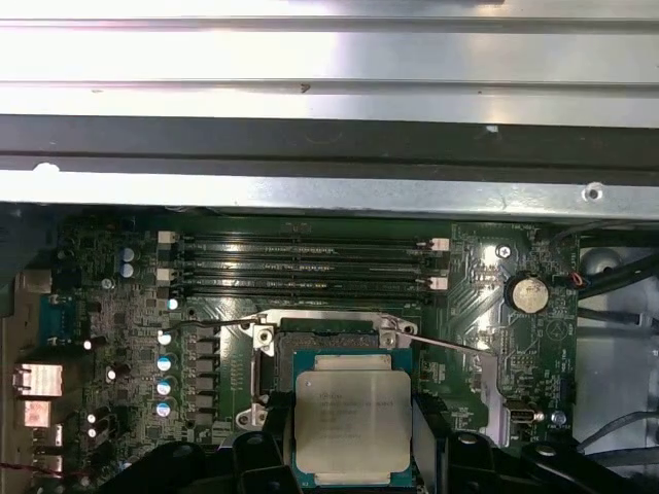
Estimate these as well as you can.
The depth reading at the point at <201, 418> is 23.7 centimeters.
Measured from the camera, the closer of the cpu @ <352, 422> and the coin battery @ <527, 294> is the cpu.
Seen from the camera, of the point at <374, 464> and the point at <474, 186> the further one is the point at <374, 464>.
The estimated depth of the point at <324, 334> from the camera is 23.5 centimeters.
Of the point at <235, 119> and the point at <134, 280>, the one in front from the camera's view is the point at <235, 119>.
